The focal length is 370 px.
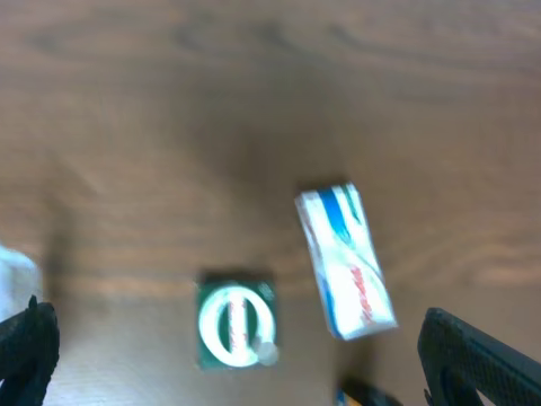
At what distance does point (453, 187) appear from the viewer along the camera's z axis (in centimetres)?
39.1

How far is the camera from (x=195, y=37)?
0.363m

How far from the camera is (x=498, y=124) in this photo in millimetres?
424

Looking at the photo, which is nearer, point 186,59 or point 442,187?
point 186,59

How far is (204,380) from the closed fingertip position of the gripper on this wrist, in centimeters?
23.2

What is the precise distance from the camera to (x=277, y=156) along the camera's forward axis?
1.162 ft

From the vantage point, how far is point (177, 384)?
0.288 metres

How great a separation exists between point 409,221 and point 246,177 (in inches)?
6.55

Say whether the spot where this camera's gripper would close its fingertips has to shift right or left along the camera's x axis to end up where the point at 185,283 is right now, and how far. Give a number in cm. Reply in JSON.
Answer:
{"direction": "left", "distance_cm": 6.4}

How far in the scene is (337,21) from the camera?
16.02 inches

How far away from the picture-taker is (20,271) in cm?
27.9

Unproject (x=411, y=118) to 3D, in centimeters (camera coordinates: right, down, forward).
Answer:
(14.8, -8.9, 40.0)

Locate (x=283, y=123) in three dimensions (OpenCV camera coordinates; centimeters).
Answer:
(1.2, -7.8, 36.4)

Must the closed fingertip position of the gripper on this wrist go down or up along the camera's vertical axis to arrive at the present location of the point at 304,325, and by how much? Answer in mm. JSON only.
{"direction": "down", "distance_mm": 72}

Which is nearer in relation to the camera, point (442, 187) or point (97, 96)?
point (97, 96)

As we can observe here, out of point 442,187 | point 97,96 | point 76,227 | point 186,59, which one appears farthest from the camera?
point 442,187

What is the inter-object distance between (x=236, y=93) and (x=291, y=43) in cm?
8.6

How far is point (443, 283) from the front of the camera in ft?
1.192

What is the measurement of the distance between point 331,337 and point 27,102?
34.4 cm

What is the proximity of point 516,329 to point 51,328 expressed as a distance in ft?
1.357

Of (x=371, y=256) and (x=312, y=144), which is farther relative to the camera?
(x=312, y=144)

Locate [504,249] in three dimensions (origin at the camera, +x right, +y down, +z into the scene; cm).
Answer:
(23.4, 4.7, 38.8)

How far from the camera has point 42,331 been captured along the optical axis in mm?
84

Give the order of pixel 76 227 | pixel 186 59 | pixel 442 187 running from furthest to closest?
1. pixel 442 187
2. pixel 186 59
3. pixel 76 227

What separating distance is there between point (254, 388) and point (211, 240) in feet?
0.417

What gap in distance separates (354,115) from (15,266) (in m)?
0.342

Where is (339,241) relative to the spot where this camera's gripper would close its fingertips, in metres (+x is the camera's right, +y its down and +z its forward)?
(0.066, -0.002, 0.221)
